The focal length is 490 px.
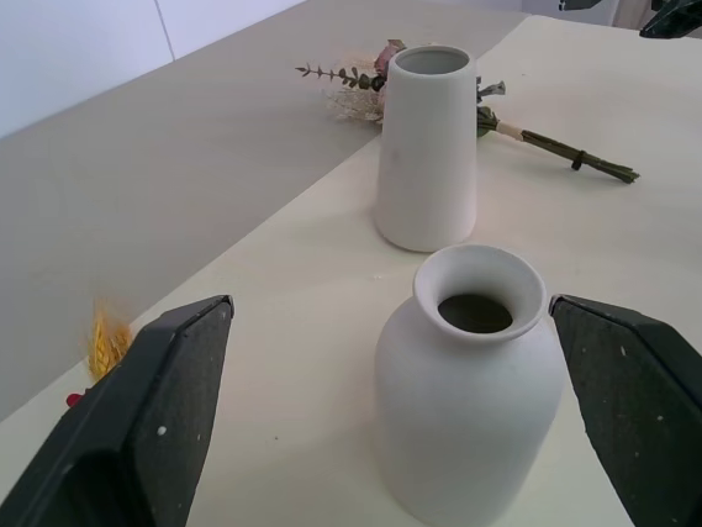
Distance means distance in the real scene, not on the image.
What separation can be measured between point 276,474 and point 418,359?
12.8 cm

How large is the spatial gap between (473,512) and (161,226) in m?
0.34

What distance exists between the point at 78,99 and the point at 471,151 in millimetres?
562

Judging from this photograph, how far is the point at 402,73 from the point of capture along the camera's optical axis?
30.5cm

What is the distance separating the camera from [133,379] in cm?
6.6

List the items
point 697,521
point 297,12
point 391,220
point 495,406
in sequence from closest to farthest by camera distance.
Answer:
1. point 697,521
2. point 495,406
3. point 391,220
4. point 297,12

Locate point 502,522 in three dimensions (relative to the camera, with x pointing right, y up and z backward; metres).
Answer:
(0.075, -0.129, -0.235)

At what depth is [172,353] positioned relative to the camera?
7.1cm

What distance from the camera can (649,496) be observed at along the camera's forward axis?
71 millimetres

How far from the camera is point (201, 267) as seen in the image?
15.07 inches

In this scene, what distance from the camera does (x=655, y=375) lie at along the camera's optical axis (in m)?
0.07

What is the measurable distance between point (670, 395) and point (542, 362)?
118 millimetres

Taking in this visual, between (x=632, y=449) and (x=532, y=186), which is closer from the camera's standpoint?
(x=632, y=449)

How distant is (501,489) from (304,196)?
0.991 ft

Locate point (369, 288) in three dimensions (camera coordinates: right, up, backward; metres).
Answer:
(0.014, -0.018, -0.357)

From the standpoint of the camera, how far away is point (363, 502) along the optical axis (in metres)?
0.25

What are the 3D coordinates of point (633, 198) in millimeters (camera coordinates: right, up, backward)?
(238, 55, -411)

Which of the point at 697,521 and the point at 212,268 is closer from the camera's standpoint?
the point at 697,521

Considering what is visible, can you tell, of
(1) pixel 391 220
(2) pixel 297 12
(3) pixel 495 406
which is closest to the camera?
(3) pixel 495 406

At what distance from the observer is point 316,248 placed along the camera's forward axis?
1.282 ft

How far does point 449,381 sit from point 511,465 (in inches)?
2.03

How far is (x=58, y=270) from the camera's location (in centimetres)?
38.6

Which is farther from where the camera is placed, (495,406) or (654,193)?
(654,193)
